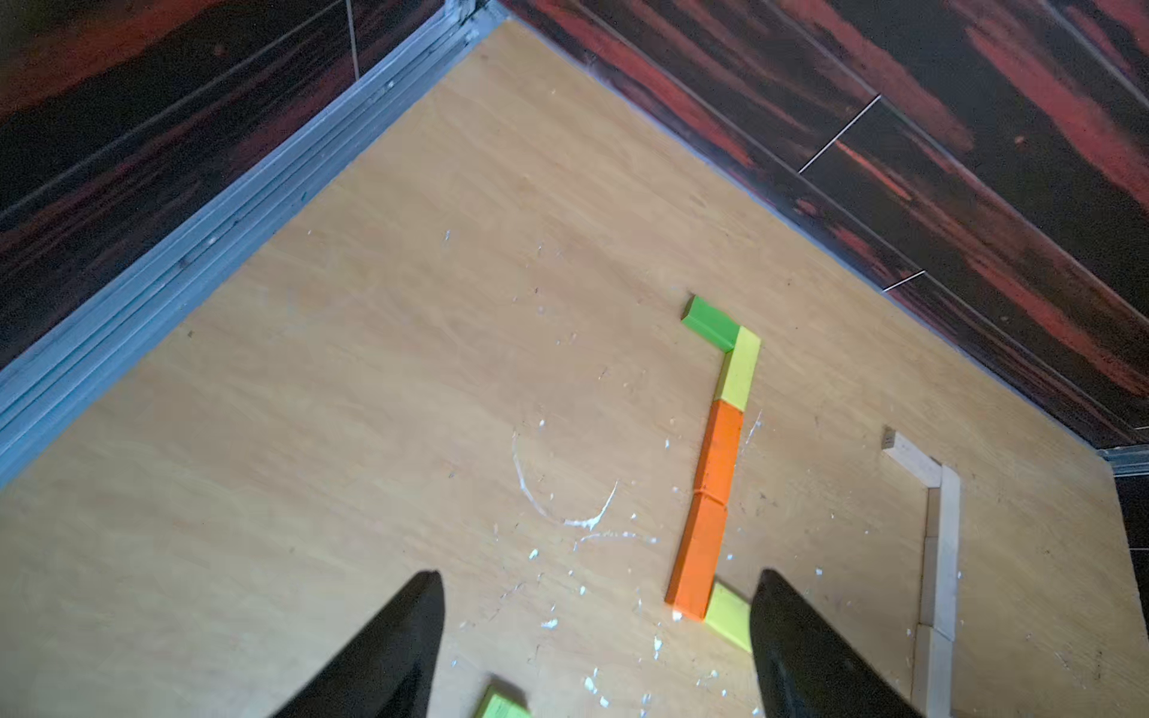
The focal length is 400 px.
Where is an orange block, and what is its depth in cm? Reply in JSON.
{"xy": [692, 579], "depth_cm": 32.8}
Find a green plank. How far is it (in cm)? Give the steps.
Position in the image: (712, 325)
Opposite edges: (687, 306), (735, 341)
Size in the image = √((735 - 687)² + (341 - 306)²) = 59 px
Physical size ≈ 6.3 cm
Distance from the camera = focal length · physical size / size in the image = 400 · 6.3 / 59 = 42.7 cm
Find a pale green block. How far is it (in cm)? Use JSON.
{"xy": [736, 377], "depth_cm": 41.4}
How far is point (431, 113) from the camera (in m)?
0.40
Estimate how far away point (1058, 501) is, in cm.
57.9
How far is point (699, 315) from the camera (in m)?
0.42
